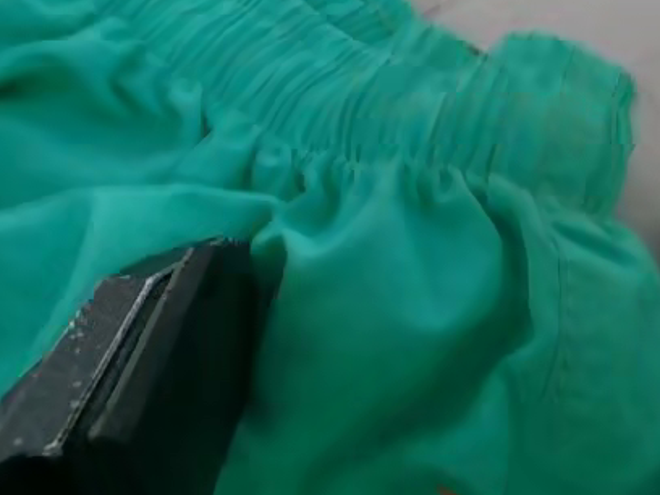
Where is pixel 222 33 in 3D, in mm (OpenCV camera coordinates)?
(-19, -38, 114)

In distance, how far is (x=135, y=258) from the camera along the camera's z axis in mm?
94

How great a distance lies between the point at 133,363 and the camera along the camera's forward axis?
66 millimetres

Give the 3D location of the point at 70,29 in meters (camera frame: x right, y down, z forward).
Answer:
(-0.046, -0.039, 0.117)

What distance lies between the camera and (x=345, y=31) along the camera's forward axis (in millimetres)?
116

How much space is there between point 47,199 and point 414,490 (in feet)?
0.230

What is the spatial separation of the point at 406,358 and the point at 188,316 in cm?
2.7

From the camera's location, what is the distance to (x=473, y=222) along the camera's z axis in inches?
3.33

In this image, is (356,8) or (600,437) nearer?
(600,437)

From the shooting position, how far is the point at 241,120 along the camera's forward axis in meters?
0.107

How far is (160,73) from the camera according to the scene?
113 mm

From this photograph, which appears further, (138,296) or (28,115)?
(28,115)

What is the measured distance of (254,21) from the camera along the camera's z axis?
0.115m

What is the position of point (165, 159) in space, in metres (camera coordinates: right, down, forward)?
(-0.027, -0.015, 0.107)

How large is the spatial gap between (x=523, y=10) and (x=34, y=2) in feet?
0.296

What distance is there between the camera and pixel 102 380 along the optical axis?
0.211 ft

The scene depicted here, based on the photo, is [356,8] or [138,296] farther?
[356,8]

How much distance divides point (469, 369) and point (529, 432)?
0.011 m

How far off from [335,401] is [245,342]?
0.016 meters

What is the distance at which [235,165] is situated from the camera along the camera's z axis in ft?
0.338

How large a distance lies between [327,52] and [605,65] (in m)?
0.047
